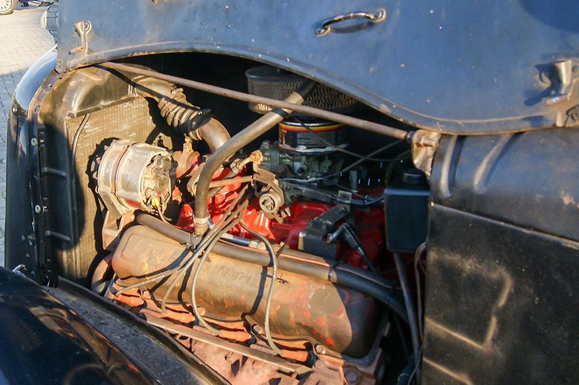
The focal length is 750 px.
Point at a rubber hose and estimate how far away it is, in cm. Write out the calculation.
Position in the image: (229, 153)
Edges: (194, 225), (309, 83)
Apparent size = √((309 − 194)² + (225 − 83)²) = 183 px
Real size ≈ 37.0 cm
Distance = focal length × real size ÷ apparent size = 750 × 37.0 ÷ 183 = 151.6 cm
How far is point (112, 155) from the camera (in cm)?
183.4
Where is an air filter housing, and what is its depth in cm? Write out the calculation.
Position in the image: (291, 83)
Edges: (246, 79), (357, 104)
Apparent size = √((357 − 246)² + (104 − 79)²) = 114 px
Real size ≈ 22.4 cm
Distance = focal length × real size ÷ apparent size = 750 × 22.4 ÷ 114 = 147.4 cm
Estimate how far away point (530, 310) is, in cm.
103.1
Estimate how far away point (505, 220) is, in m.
1.038
